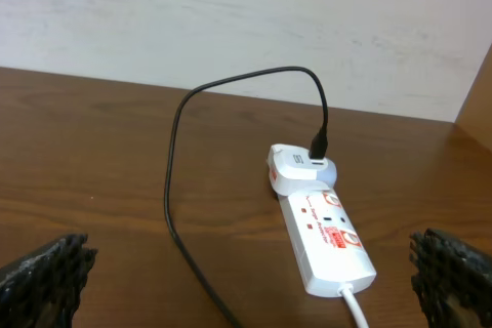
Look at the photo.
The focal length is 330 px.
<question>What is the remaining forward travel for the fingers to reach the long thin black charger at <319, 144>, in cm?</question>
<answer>24.9</answer>
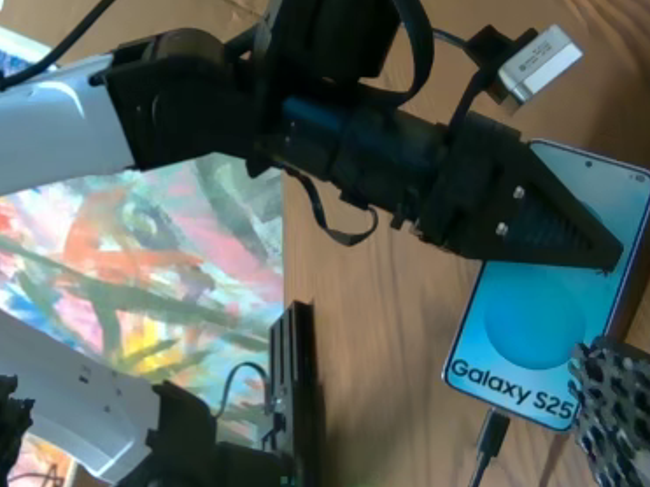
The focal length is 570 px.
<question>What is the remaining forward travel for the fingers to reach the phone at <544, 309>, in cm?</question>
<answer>17.8</answer>
